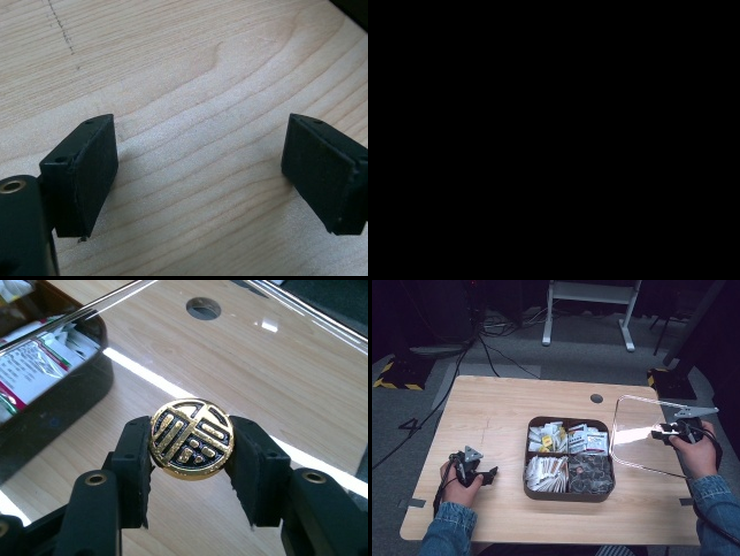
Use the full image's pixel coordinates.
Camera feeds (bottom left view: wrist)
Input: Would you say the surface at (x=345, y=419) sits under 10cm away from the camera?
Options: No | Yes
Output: No
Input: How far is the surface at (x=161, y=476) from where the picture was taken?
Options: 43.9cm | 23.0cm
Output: 23.0cm
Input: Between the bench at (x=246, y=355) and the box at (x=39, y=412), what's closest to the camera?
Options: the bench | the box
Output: the box
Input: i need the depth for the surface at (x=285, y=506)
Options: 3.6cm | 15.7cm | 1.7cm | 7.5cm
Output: 7.5cm
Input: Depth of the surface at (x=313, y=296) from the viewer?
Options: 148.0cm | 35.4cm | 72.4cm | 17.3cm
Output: 148.0cm
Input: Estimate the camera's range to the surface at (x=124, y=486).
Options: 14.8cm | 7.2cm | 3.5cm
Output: 7.2cm
